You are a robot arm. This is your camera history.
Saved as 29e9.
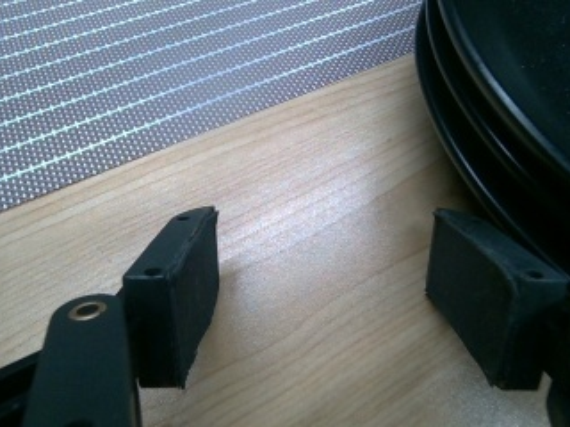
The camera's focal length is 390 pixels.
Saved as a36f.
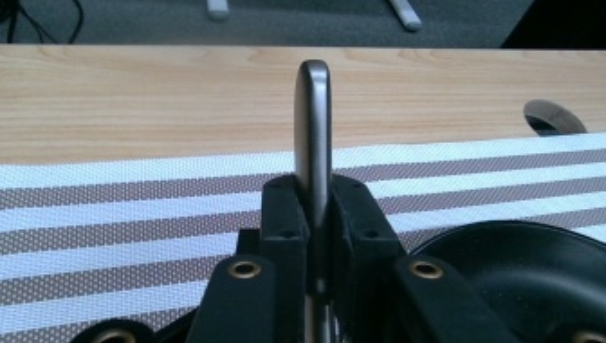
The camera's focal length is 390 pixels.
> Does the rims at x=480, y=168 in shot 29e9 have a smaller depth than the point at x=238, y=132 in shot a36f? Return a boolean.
True
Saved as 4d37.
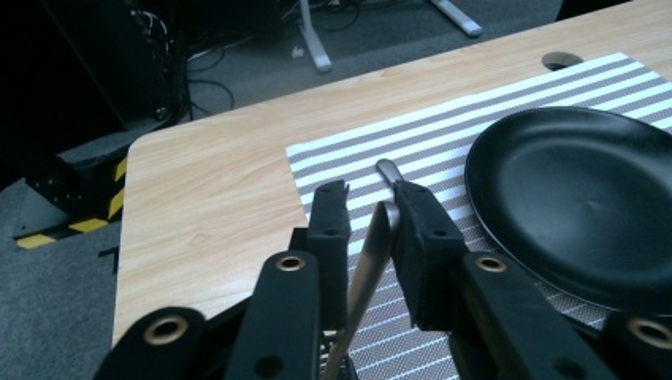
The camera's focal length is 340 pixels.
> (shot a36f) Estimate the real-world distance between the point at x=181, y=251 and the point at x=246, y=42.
Approx. 118.2cm.
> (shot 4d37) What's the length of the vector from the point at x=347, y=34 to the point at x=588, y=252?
Approx. 166.8cm.
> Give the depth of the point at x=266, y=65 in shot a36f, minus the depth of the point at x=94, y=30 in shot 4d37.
-81.4cm.
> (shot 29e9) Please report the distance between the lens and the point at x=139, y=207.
Approx. 11.9cm.
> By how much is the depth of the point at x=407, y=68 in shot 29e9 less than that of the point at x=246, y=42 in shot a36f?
111.1cm.
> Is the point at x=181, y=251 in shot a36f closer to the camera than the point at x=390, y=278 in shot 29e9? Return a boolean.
False
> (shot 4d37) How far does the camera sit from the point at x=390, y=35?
Approx. 166.8cm.
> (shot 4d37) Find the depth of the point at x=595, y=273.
Approx. 26.3cm.
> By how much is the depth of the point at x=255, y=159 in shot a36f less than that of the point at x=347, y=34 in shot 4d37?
149.0cm.
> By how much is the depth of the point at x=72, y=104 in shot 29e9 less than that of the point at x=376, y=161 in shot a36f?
10.2cm.
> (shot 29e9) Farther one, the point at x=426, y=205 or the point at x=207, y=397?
The point at x=426, y=205.
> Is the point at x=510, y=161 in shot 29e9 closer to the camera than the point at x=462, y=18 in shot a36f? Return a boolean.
True
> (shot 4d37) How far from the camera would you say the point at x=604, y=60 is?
Approx. 43.2cm.
